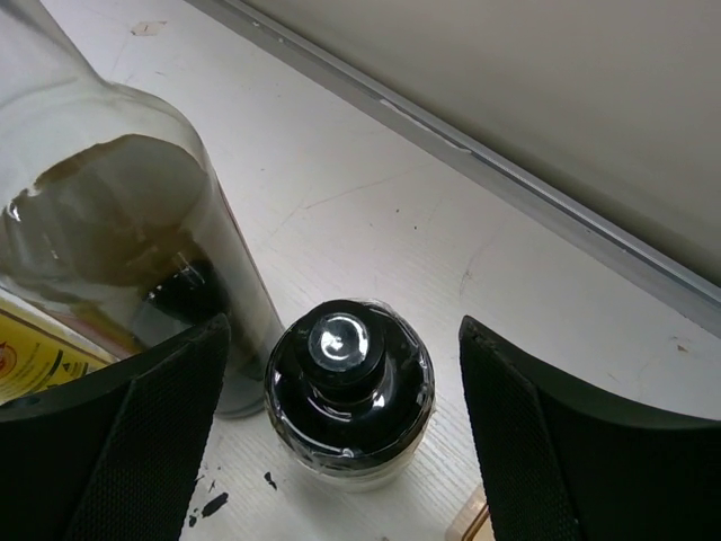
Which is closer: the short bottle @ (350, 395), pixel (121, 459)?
Pixel (121, 459)

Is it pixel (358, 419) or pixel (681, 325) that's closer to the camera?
Pixel (358, 419)

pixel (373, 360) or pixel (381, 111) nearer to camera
Pixel (373, 360)

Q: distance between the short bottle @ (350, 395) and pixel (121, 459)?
About 2.5 in

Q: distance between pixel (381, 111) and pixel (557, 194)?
About 6.1 in

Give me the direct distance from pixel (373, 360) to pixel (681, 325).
About 9.6 in

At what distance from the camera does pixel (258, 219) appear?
About 12.3 in

